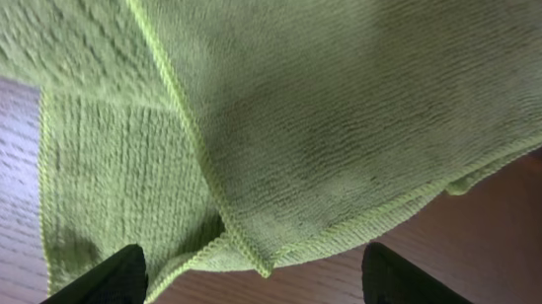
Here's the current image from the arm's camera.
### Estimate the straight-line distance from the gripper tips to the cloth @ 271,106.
6.7 cm

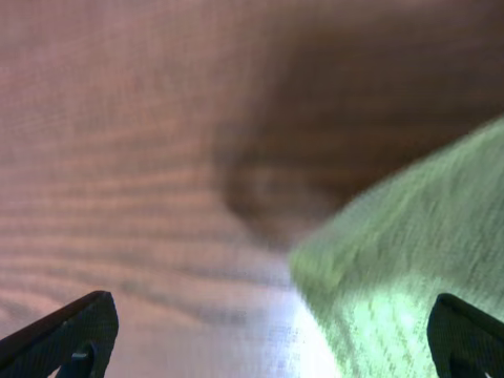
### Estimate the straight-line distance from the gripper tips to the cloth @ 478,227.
7.3 cm

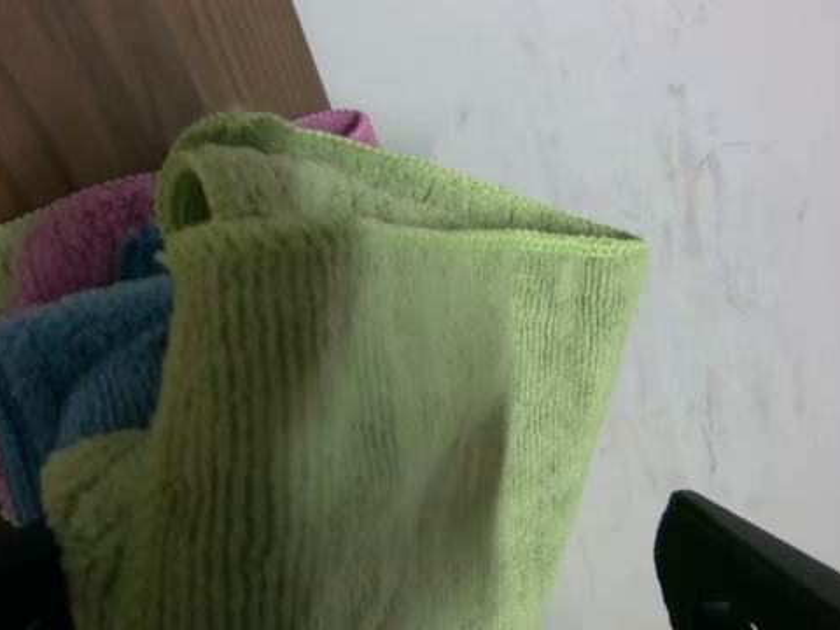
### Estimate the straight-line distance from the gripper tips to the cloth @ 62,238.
9.9 cm

